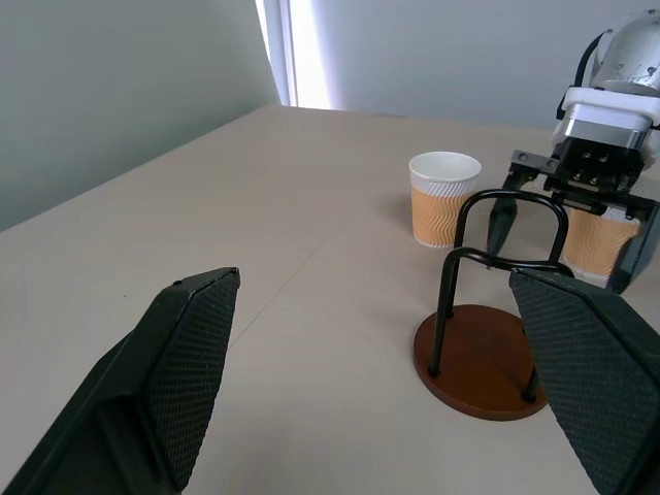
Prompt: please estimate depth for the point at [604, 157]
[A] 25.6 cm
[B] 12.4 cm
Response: A

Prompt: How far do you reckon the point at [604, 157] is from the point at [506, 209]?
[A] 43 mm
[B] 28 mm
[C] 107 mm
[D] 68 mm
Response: D

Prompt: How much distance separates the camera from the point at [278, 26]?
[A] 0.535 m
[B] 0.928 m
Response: B

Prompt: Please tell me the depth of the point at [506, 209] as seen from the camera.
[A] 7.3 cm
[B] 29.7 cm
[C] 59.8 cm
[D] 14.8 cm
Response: B

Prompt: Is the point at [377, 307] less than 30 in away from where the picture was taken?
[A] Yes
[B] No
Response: A

